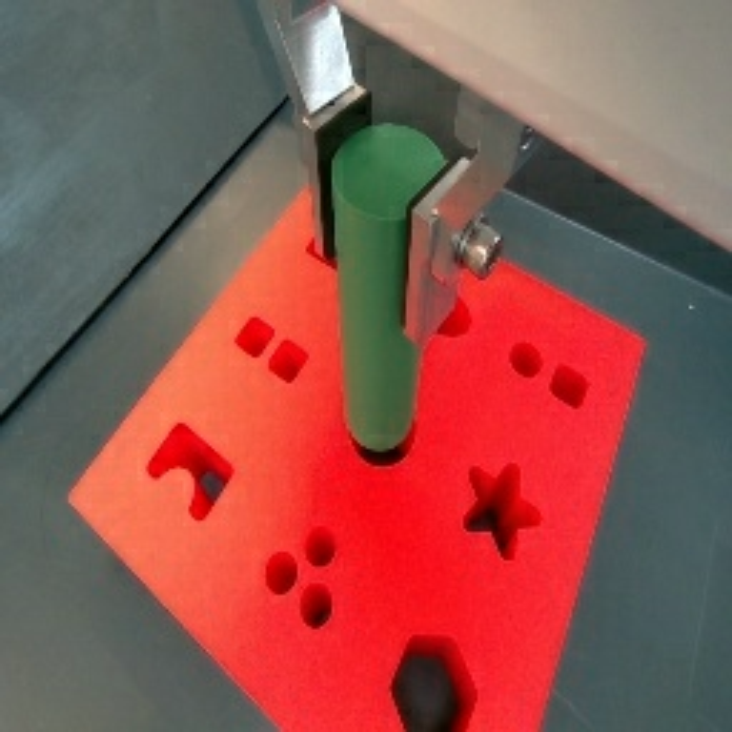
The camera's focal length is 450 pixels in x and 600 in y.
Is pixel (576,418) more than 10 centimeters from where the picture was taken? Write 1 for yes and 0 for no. 1
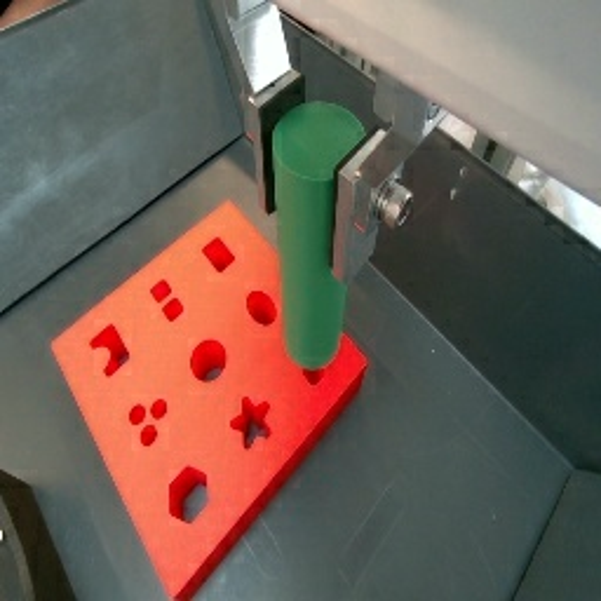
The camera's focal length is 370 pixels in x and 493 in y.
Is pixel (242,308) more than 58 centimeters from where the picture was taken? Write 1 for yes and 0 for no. 0
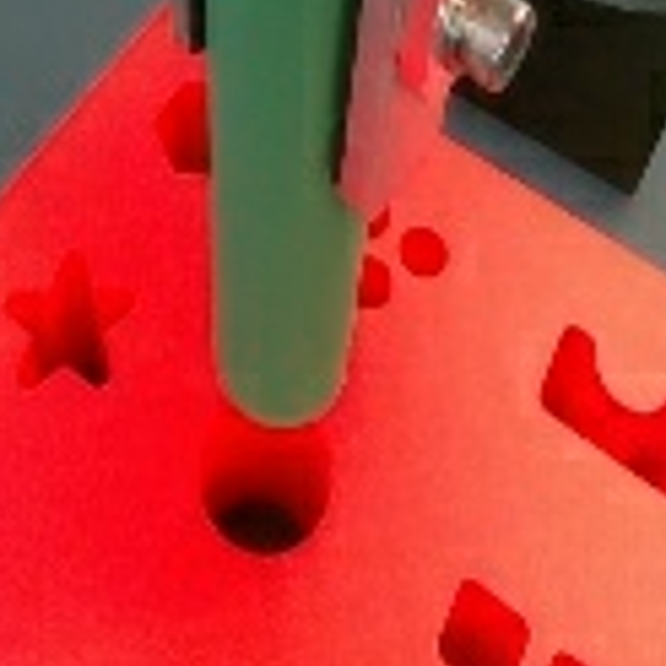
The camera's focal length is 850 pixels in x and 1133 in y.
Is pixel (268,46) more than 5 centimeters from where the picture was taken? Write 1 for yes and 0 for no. 1
